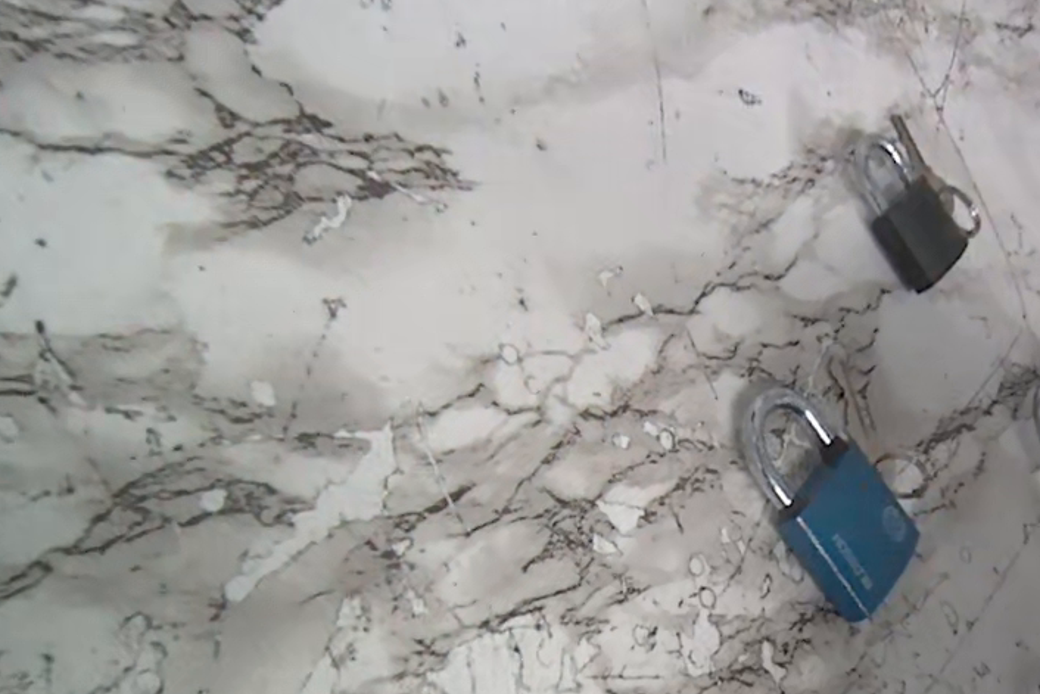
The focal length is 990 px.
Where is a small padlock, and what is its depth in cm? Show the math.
Position in the image: (922, 220)
Opposite edges: (859, 150), (954, 262)
Apparent size = √((954 − 859)² + (262 − 150)²) = 147 px
True size ≈ 4.8 cm
Depth = focal length × true size / apparent size = 990 × 4.8 / 147 = 32.3 cm
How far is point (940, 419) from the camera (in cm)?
33.2
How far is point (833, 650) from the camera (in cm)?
27.8
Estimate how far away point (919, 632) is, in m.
0.30
